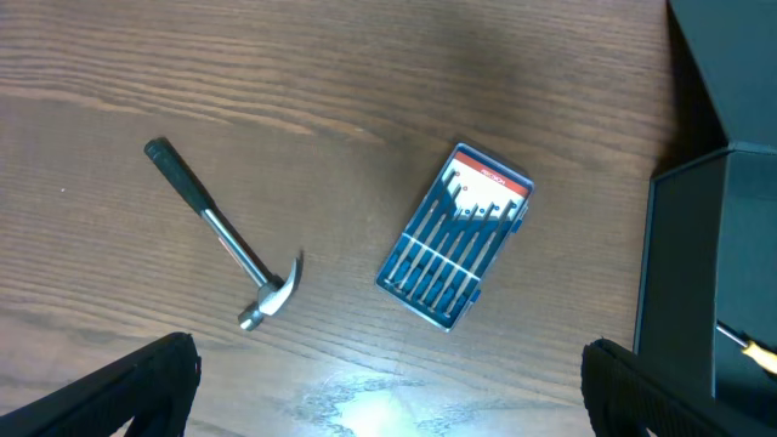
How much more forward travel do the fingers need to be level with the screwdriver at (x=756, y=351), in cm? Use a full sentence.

The gripper's remaining advance to be level with the screwdriver at (x=756, y=351) is 13.5 cm.

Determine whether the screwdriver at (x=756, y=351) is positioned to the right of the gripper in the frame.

yep

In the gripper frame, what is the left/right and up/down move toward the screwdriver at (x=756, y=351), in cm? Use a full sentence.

Move the gripper 25.7 cm to the right and 13.2 cm down.

